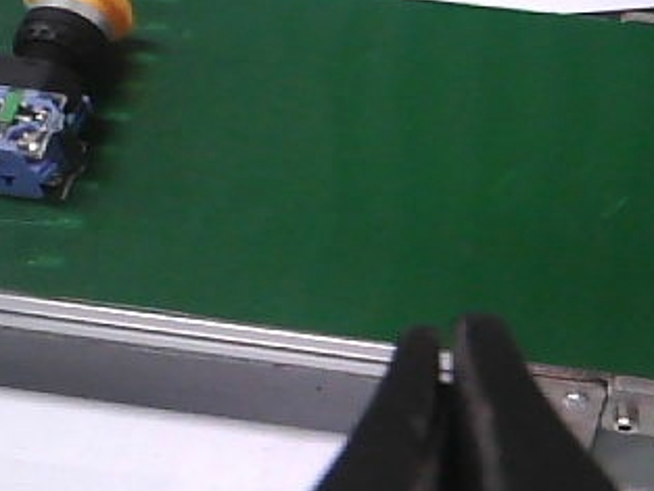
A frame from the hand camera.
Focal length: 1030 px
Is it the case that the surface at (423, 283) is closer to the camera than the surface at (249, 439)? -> yes
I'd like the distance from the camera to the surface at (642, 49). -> 370 millimetres
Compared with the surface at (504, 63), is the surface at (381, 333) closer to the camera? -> yes
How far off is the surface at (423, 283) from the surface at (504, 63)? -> 98 millimetres
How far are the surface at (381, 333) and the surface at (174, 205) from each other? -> 82 millimetres
